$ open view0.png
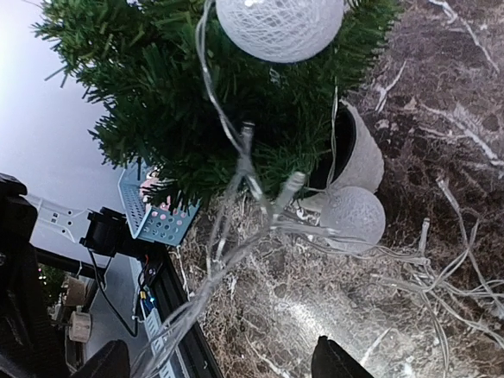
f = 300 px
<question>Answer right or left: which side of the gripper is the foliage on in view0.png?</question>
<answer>left</answer>
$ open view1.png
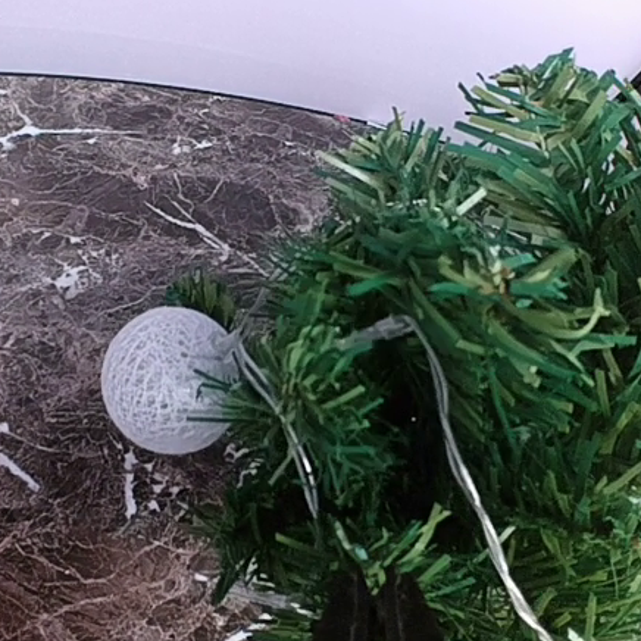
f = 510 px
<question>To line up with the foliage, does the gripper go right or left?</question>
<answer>right</answer>
